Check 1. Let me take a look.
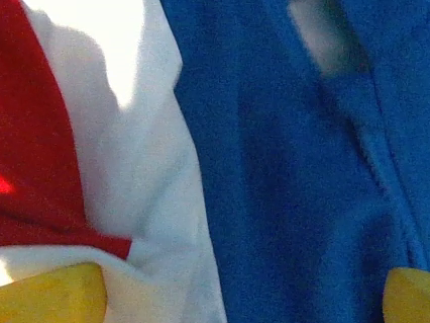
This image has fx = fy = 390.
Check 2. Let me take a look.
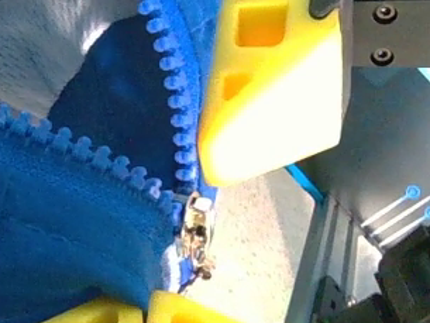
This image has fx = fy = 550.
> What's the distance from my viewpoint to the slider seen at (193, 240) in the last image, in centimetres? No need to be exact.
10 centimeters
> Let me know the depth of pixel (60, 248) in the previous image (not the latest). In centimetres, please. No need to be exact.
9 centimeters
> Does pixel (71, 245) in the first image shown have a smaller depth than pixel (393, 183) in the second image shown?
yes
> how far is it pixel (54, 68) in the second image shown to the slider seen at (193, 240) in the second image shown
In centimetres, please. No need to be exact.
4 centimeters
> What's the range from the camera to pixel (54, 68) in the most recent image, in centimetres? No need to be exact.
11 centimeters
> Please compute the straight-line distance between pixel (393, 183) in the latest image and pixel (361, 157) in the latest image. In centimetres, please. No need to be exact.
6 centimeters
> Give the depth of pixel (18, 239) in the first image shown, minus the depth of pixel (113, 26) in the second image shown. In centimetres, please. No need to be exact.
-2 centimeters
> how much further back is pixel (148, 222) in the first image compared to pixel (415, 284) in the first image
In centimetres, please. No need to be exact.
2 centimeters
